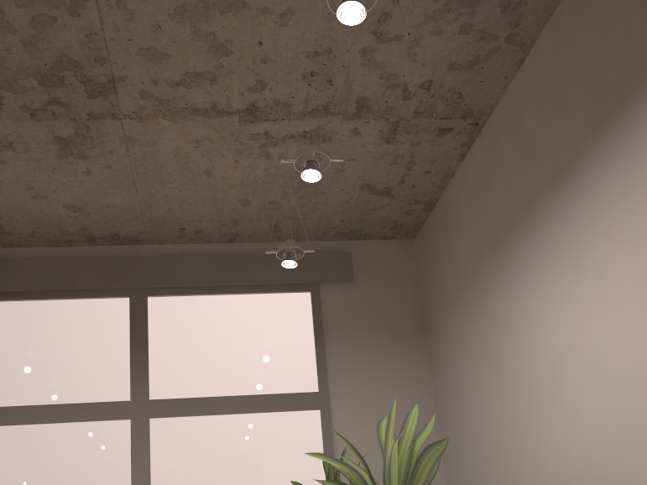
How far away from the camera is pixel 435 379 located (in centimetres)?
410

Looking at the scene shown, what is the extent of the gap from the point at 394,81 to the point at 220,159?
2.95ft

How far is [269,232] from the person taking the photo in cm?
422

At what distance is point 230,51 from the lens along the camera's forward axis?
2.79 metres

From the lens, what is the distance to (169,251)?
167 inches

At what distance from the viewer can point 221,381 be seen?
13.0ft

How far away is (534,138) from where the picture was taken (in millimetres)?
2897

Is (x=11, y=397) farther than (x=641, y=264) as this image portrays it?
Yes

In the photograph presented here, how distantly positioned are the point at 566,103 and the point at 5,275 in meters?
2.97

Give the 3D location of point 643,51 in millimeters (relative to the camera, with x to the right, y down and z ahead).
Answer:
(904, -532, 2217)

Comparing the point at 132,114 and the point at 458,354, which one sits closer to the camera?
the point at 132,114

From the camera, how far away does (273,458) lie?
383cm

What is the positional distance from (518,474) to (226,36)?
2.05 metres

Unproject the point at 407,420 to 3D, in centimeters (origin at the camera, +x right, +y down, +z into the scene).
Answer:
(28, 60, 244)

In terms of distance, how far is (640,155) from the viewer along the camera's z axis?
87.0 inches

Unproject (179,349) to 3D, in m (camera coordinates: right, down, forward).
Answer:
(-0.79, 0.58, 4.01)

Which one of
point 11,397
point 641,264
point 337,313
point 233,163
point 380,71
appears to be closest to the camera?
point 641,264

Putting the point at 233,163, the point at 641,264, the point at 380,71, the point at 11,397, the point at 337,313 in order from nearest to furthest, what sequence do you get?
the point at 641,264 → the point at 380,71 → the point at 233,163 → the point at 11,397 → the point at 337,313

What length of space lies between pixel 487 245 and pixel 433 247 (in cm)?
78

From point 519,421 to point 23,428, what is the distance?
2481mm

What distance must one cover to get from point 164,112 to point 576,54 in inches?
61.9

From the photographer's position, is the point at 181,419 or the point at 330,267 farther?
the point at 330,267

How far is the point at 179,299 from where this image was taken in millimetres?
4125
